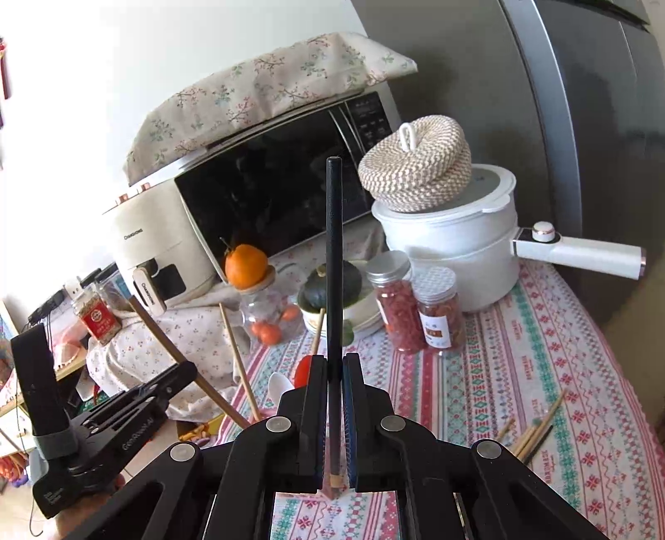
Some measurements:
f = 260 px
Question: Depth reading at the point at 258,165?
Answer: The depth is 553 mm.

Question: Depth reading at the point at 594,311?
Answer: The depth is 518 mm.

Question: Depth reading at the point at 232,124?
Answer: The depth is 487 mm.

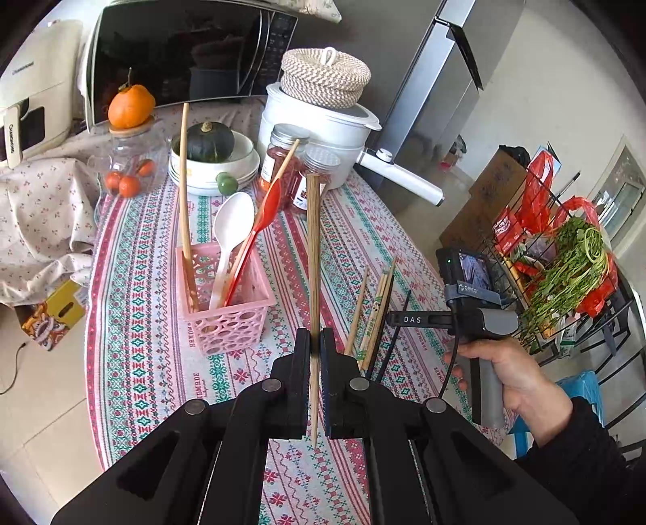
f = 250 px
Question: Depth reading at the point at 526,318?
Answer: The depth is 332 mm.

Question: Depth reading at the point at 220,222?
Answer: The depth is 206 mm.

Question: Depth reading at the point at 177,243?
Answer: The depth is 318 mm.

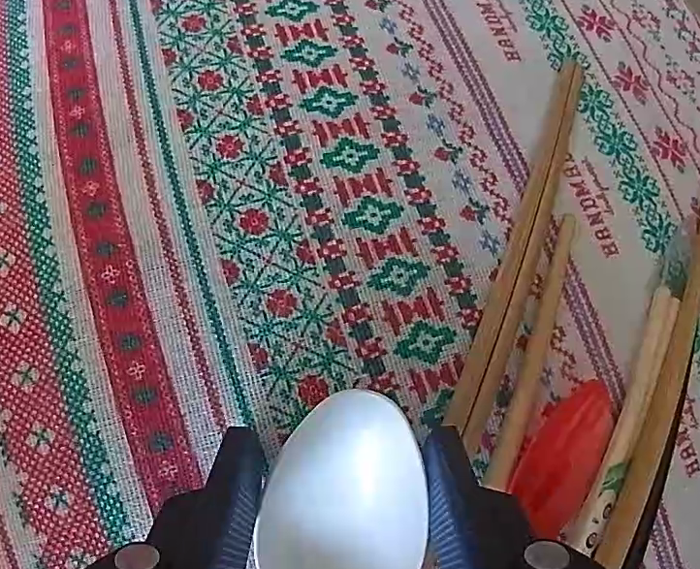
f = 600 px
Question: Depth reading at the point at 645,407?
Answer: The depth is 149 mm.

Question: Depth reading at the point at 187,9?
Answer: The depth is 163 mm.

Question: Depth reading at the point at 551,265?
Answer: The depth is 160 mm.

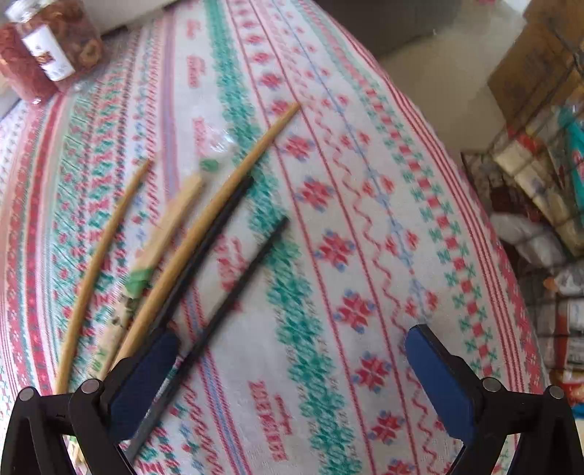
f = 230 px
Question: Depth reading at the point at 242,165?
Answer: The depth is 121 mm.

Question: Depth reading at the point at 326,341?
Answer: The depth is 102 mm.

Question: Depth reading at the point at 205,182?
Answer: The depth is 121 mm.

